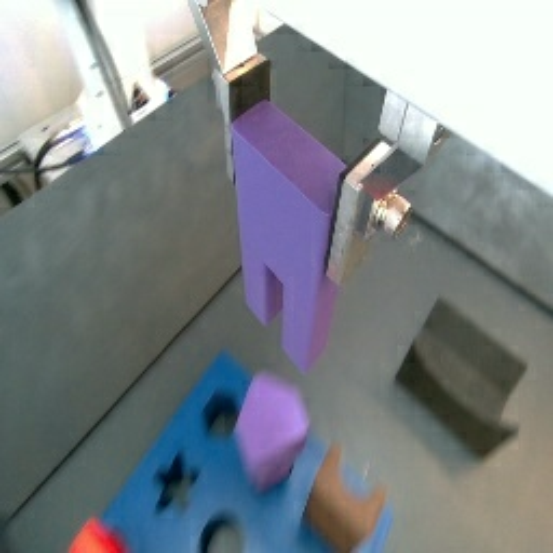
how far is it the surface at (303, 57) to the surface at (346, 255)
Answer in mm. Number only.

538

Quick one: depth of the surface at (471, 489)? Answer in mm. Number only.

388

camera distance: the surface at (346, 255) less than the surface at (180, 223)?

Yes

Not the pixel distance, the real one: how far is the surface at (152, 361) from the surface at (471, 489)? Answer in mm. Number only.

414

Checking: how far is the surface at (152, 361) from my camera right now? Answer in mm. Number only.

462

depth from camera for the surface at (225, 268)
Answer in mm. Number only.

516

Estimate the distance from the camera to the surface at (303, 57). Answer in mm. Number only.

583

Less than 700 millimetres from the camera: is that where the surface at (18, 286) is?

Yes

